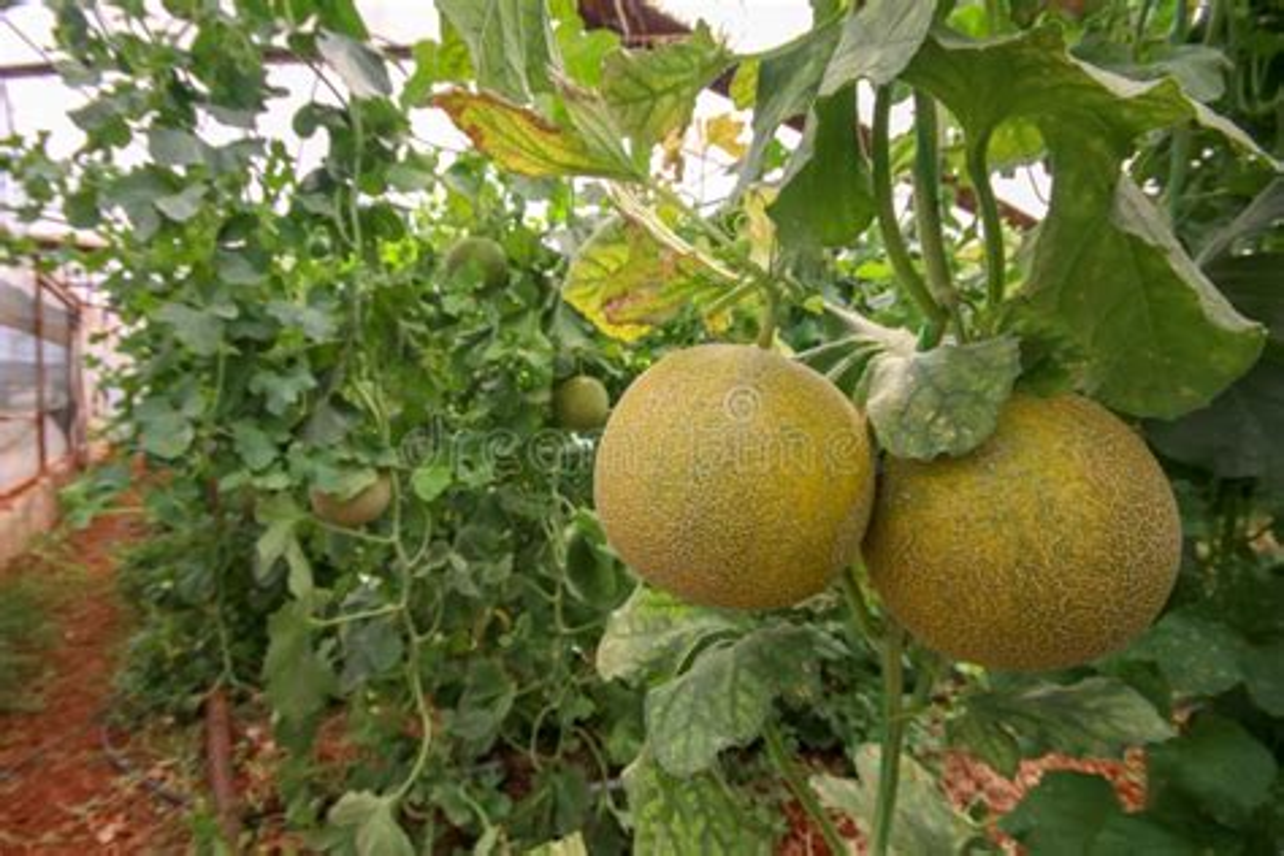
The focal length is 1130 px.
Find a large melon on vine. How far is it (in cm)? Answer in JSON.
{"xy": [1028, 540], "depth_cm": 53.1}
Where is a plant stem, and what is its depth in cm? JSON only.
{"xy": [933, 209], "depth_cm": 58.8}
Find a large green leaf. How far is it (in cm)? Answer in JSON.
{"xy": [1101, 223], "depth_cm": 53.1}
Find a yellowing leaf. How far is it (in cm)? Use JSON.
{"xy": [526, 139], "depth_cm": 57.7}
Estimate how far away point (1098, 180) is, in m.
0.52
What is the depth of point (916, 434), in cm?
53.2
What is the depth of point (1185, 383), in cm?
54.7
